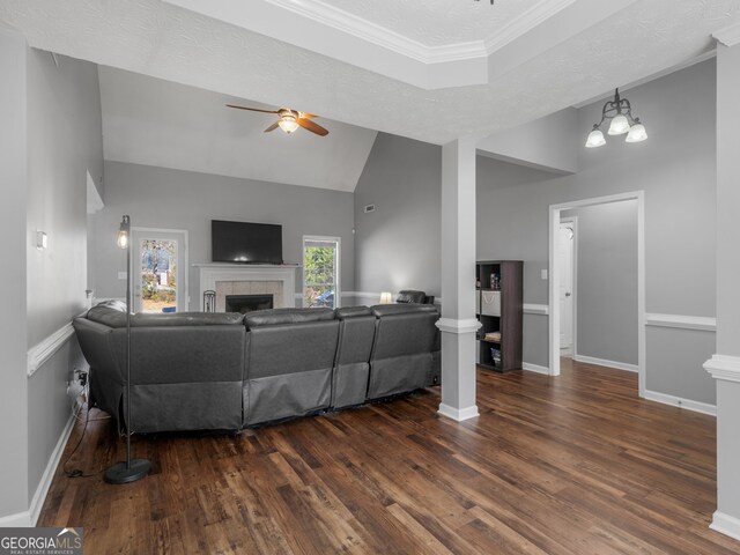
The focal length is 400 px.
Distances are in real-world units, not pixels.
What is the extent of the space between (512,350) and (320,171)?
5248 mm

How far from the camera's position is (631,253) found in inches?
205

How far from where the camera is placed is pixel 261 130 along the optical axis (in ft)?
23.4

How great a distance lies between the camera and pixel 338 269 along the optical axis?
8758 mm

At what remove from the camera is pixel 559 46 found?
2158 millimetres

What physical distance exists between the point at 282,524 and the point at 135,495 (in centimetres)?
92

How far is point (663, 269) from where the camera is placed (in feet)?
13.1

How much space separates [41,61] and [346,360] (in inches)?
113

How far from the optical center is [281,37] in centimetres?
206

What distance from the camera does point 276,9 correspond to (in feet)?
6.72

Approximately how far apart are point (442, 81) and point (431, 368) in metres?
2.74

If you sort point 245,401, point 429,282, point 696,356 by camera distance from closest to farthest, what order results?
point 245,401
point 696,356
point 429,282

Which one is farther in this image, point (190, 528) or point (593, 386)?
point (593, 386)

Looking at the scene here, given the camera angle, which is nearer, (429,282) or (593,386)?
(593,386)

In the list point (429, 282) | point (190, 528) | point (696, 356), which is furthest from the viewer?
point (429, 282)

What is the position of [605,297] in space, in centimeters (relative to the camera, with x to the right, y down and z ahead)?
(322, 28, 549)

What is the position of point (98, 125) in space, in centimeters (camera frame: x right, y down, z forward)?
(-380, -213, 562)

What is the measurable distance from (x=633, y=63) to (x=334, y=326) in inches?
105

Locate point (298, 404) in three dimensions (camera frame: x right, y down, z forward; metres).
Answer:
(-0.59, 1.06, 3.35)

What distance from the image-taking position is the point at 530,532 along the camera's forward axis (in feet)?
6.43

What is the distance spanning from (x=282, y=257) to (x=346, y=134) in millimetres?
2728

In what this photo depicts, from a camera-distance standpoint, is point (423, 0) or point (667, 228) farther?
point (667, 228)

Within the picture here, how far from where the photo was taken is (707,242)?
366 cm
